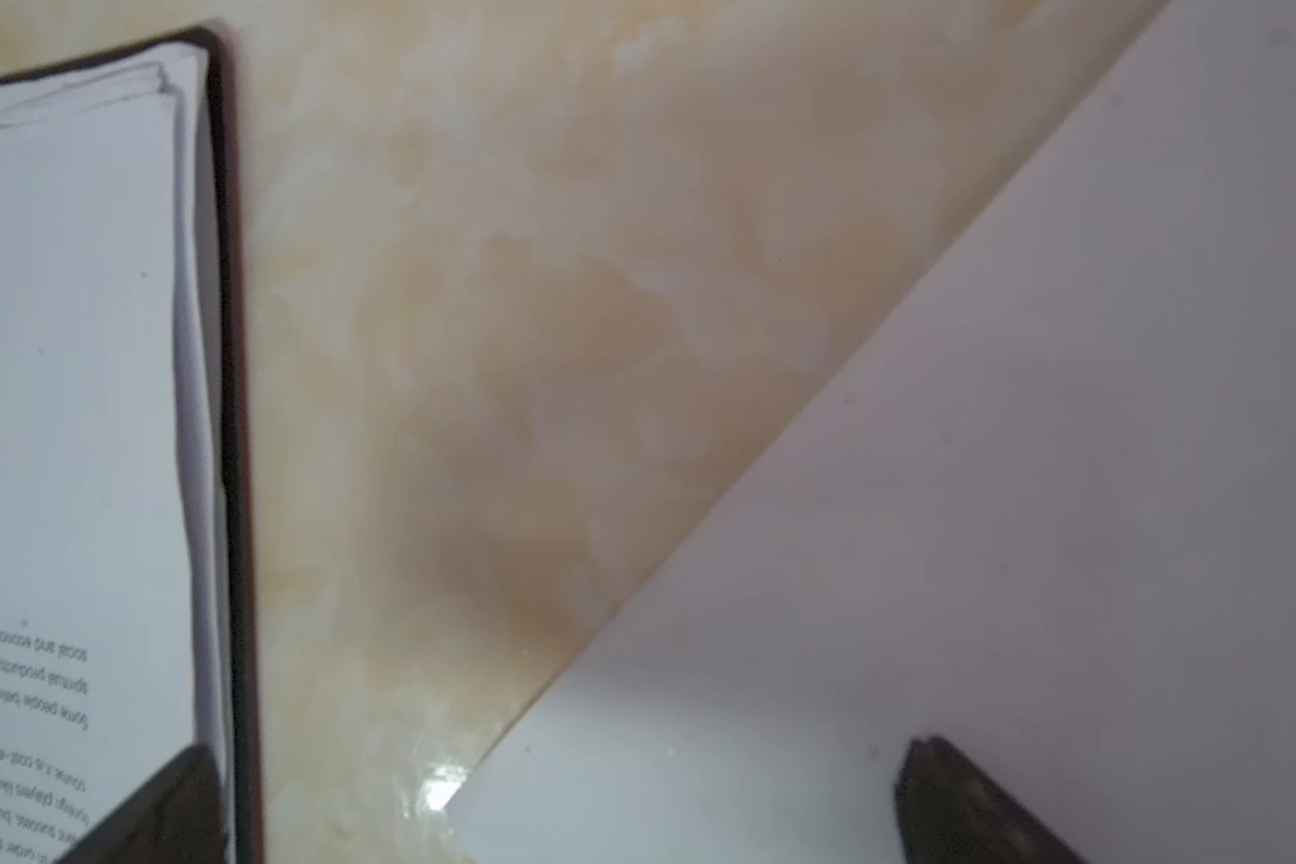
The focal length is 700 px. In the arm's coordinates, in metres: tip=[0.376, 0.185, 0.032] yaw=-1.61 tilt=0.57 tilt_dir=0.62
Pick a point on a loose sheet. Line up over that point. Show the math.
Loose sheet: pixel (1084, 404)
Where the gripper would land: (598, 711)
Offset right in the image ≈ 0.065 m
Offset up in the image ≈ 0.048 m
Image right, in the arm's axes = (cos(yaw), sin(yaw)) = (cos(-1.61), sin(-1.61)) = (-0.039, -0.999)
Image up, in the arm's axes = (-sin(yaw), cos(yaw)) = (0.999, -0.039)
Move = offset right * image right + offset up * image up = 0.065 * (-0.039, -0.999) + 0.048 * (0.999, -0.039) = (0.045, -0.067) m
Target = tip + move = (0.376, 0.185) + (0.045, -0.067) = (0.421, 0.118) m
Distance to move = sqrt(0.045^2 + (-0.067)^2) = 0.081 m
Lined up to begin with (within 0.02 m)? 0.081 >= 0.02, so no
